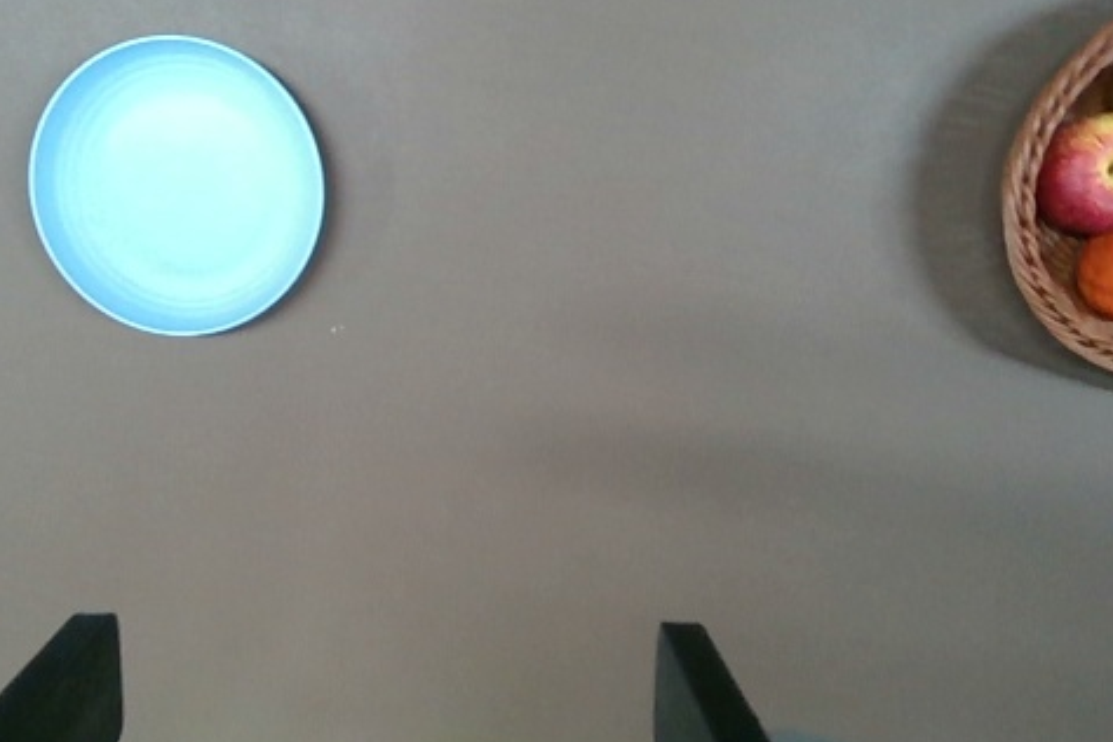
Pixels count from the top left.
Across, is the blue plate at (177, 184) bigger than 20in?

No.

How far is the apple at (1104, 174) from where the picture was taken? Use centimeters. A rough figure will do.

54

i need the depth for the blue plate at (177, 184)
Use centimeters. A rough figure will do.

63

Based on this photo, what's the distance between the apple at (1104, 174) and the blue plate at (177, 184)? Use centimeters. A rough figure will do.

59

